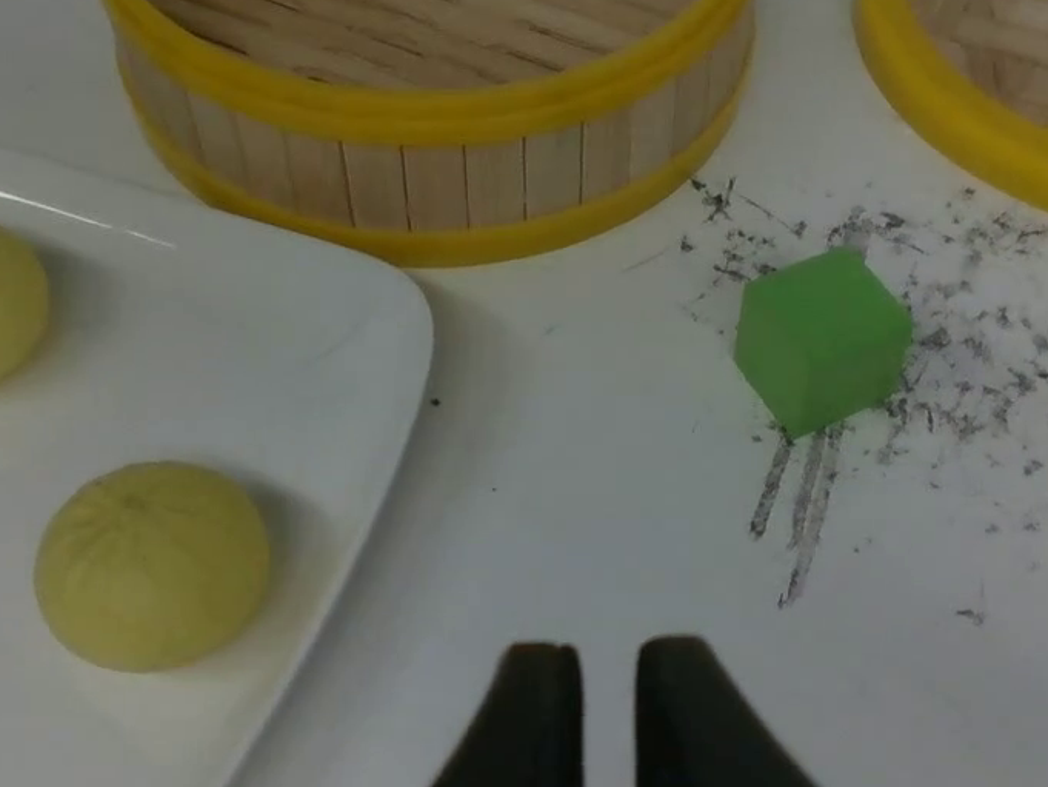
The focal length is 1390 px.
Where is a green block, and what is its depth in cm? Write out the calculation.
Position in the image: (821, 330)
Opposite edges: (744, 372), (904, 304)
Apparent size = √((904 − 744)² + (372 − 304)²) = 174 px
Physical size ≈ 5.0 cm
Distance = focal length × physical size / apparent size = 1390 × 5.0 / 174 = 39.9 cm
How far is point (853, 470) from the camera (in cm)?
39.5
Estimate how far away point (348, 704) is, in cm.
35.0
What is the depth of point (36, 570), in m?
0.336
